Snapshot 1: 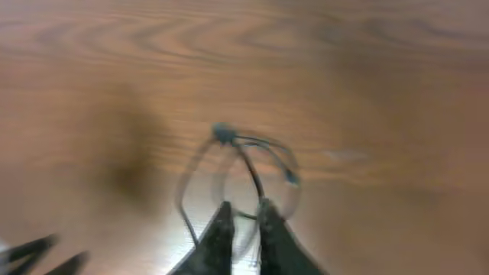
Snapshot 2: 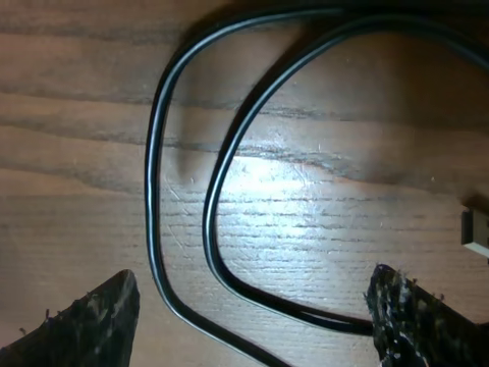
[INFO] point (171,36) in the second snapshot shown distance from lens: 3.5 inches.
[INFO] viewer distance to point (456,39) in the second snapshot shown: 3.1 inches.
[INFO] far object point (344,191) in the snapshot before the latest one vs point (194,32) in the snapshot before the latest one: Point (194,32) in the snapshot before the latest one.
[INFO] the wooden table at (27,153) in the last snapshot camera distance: 4.7 inches.
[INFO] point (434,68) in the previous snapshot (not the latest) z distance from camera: 16.2 inches.
